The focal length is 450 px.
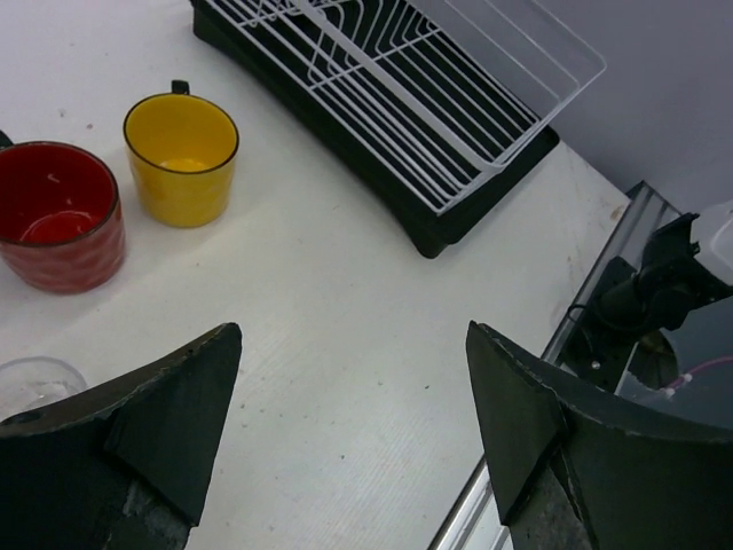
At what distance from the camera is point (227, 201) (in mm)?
429

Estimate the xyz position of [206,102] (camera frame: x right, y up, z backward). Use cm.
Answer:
(-14.5, 15.3, -38.5)

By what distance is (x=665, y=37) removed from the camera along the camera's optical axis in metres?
0.59

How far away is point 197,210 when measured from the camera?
1.296 ft

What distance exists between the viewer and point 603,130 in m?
0.70

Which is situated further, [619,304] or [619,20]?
[619,20]

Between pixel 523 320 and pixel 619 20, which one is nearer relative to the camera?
pixel 523 320

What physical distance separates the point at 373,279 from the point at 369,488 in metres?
0.20

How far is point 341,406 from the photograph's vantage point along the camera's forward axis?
390mm

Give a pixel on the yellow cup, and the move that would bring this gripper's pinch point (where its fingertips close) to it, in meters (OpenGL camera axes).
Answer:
(181, 155), offset (-0.176, 0.142, -0.276)

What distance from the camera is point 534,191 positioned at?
617mm

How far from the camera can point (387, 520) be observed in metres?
0.36

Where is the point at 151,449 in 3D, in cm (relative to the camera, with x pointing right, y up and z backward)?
(-4.4, -3.4, -8.8)

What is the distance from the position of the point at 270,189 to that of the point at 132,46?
0.23 metres

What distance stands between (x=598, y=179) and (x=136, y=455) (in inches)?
29.20

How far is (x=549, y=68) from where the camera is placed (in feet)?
2.26

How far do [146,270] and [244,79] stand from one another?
0.27m

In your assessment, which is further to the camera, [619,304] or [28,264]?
[619,304]
